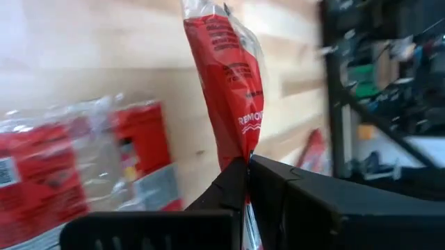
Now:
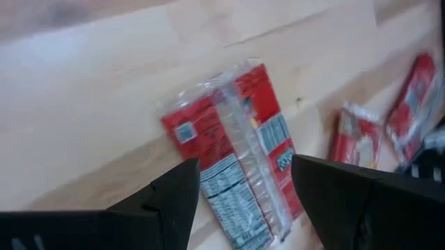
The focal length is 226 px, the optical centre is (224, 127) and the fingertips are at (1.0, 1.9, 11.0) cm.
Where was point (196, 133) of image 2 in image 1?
[19, 178]
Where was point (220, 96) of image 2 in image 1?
[85, 128]
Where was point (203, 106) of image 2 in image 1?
[47, 138]
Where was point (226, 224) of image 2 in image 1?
out of view
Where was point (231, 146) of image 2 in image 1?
[84, 205]
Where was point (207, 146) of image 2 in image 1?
[38, 201]
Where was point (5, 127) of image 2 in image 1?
out of view
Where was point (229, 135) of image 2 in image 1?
[85, 186]
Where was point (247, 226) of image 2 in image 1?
out of view
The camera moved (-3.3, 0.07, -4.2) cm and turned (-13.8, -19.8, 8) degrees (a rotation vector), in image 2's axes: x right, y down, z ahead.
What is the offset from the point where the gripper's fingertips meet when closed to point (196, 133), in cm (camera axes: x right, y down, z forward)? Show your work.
In image 1: (19, 178)
Lens distortion: small
Corrected for the turn = (19, 178) rotated by (13.8, 19.8, -8) degrees = (138, 135)
Parallax in x = 138 − 196 = -58 px
Pixels from centre = 138 − 224 = -86 px
Depth = (focal length × move right − pixels from centre × move ahead) ÷ parallax = (226 × (-3.3) − (-86) × (-4.2)) ÷ (-58) = (-745.8 − 361.2) ÷ (-58) = -1107 ÷ (-58) = 19.1 cm
Right of the camera = (x − centre x) × depth ÷ focal length = (196 − 224) × 19.1 ÷ 226 = -2.4 cm
Down from the camera = (y − centre y) × depth ÷ focal length = (133 − 127) × 19.1 ÷ 226 = 0.5 cm
Offset = (right, down, depth) − fingertips = (-2.4, 0.5, 19.1) − (1.0, 1.9, 11.0) = (-3.4, -1.4, 8.1) cm
Between the fingers? no
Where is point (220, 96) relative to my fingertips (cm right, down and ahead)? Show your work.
In image 1: (85, 128)
Lens distortion: small
Corrected for the turn = (85, 128) rotated by (13.8, 19.8, -8) degrees = (173, 88)
Parallax in x = 173 − 220 = -47 px
Pixels from centre = 173 − 224 = -51 px
Depth = (focal length × move right − pixels from centre × move ahead) ÷ parallax = (226 × (-3.3) − (-51) × (-4.2)) ÷ (-47) = (-745.8 − 214.2) ÷ (-47) = -960 ÷ (-47) = 20.4 cm
Right of the camera = (x − centre x) × depth ÷ focal length = (220 − 224) × 20.4 ÷ 226 = -0.4 cm
Down from the camera = (y − centre y) × depth ÷ focal length = (96 − 127) × 20.4 ÷ 226 = -2.8 cm
Offset = (right, down, depth) − fingertips = (-0.4, -2.8, 20.4) − (1.0, 1.9, 11.0) = (-1.4, -4.7, 9.4) cm
Between the fingers? no
